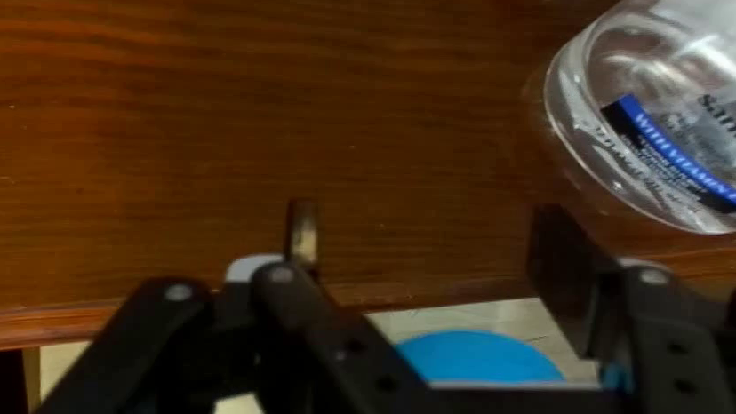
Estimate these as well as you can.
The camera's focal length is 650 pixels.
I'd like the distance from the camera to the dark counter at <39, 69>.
23.8cm
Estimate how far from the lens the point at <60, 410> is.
8.6cm
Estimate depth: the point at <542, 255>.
16.5cm
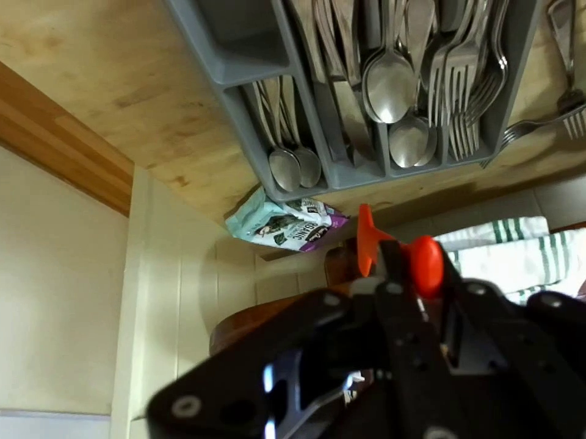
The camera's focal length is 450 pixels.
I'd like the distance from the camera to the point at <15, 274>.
165.7cm
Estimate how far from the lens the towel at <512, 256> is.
47.4cm
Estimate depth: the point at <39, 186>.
188.3cm
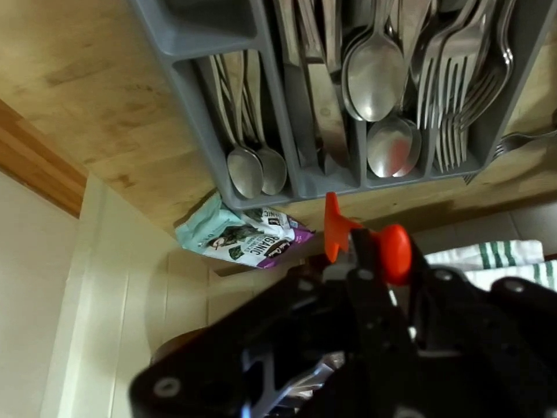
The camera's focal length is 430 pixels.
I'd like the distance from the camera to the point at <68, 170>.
184.4cm
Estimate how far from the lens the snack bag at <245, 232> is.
47.8cm
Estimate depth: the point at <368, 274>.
12.5cm
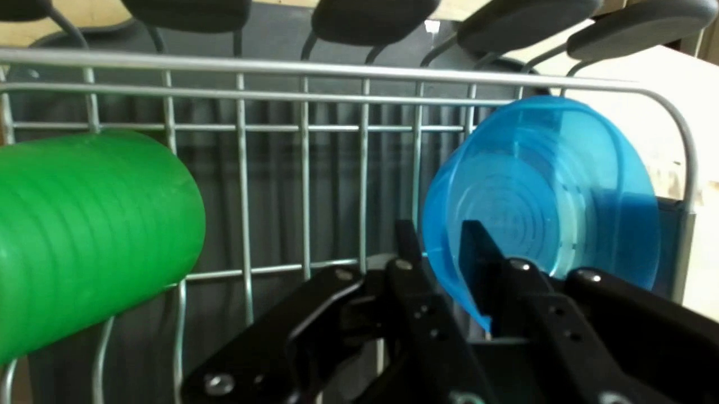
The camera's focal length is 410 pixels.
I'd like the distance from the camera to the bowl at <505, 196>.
23.9cm
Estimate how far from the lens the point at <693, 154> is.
19.0cm
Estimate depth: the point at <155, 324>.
21.2cm
